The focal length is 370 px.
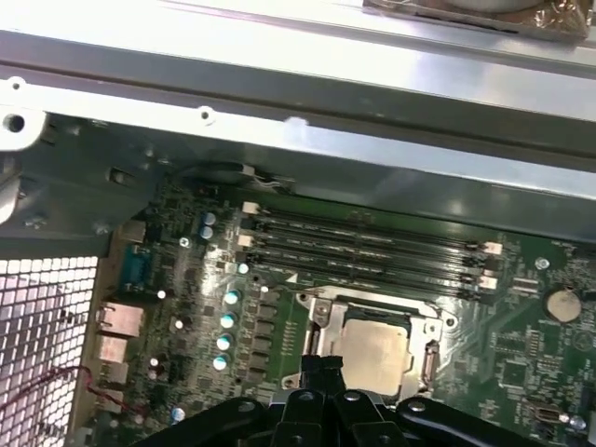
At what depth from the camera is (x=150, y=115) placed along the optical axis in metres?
0.093

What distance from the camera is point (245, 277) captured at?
23.8 centimetres

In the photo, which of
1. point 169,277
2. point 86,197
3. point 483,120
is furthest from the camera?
point 169,277

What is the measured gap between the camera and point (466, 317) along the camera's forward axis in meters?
0.233

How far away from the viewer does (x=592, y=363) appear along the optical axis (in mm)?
230

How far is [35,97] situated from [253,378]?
0.631 feet

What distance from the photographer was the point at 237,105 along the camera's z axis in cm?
9.2

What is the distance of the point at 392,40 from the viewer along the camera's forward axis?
26.9 cm

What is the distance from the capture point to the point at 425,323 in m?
0.227

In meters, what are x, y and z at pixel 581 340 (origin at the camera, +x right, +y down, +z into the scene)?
(0.180, 0.071, 0.230)

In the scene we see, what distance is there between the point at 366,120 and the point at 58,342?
183 millimetres

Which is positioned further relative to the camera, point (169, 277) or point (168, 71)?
point (169, 277)

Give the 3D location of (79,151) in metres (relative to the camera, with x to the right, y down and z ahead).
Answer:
(-0.076, -0.027, 0.129)

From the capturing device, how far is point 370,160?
3.56 inches

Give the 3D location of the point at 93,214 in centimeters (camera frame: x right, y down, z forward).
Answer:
(-8.9, -0.6, 16.1)

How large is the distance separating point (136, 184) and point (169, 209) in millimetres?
66

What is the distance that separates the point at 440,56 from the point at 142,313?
10.47 inches

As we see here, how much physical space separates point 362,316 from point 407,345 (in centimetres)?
3.2

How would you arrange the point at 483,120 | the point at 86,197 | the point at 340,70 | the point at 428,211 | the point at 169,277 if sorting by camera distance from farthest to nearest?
the point at 340,70 → the point at 169,277 → the point at 428,211 → the point at 86,197 → the point at 483,120

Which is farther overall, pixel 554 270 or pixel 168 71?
pixel 554 270

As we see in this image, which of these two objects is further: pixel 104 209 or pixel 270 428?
pixel 104 209

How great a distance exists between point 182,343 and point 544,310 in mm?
231

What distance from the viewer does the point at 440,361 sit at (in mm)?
232
